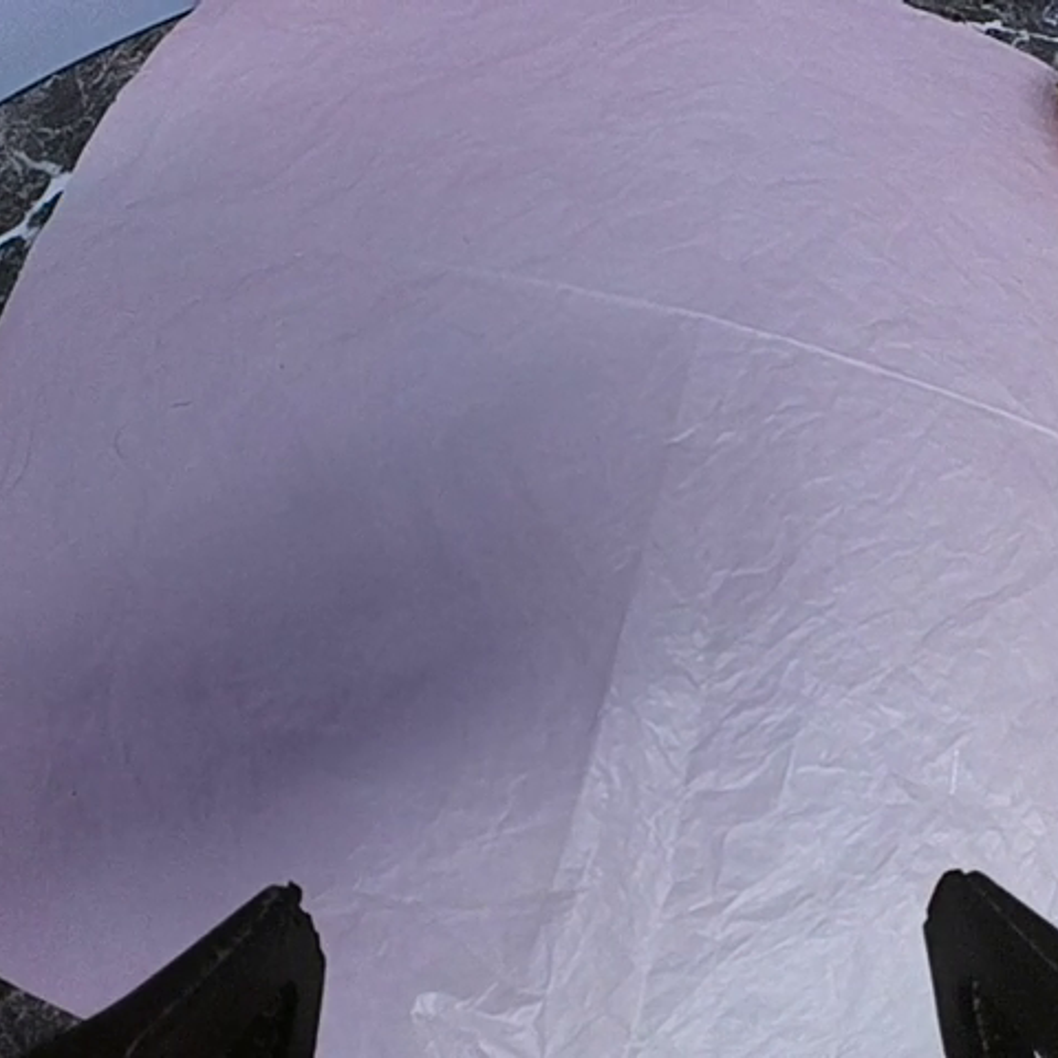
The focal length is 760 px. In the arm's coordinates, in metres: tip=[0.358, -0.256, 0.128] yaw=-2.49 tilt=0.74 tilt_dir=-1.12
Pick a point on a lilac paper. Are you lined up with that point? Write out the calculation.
Lilac paper: pixel (596, 486)
Spot straight below the gripper: (553, 847)
Gap right in the picture ≈ 0.013 m
Gap up in the picture ≈ 0.107 m
Picture right, in the arm's axes = (cos(yaw), sin(yaw)) = (cos(-2.49), sin(-2.49)) = (-0.795, -0.606)
Picture up, in the arm's axes = (-sin(yaw), cos(yaw)) = (0.606, -0.795)
Move = gap right × picture right + gap up × picture up = 0.013 × (-0.795, -0.606) + 0.107 × (0.606, -0.795) = (0.055, -0.093) m
Target = tip + move = (0.358, -0.256) + (0.055, -0.093) = (0.413, -0.349) m
Distance to move = √(0.055² + (-0.093)²) = 0.108 m
Lined up (within 0.02 m)? 0.108 ≥ 0.02, so no
